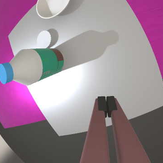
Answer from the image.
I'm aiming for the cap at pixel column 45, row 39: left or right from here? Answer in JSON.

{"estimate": "left"}

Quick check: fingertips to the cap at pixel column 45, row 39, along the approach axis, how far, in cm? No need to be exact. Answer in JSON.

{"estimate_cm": 18}

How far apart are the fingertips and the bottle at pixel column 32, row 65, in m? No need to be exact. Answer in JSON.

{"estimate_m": 0.12}

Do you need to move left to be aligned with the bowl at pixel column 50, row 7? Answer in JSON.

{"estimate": true}

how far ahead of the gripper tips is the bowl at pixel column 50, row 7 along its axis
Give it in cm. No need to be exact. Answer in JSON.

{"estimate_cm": 21}

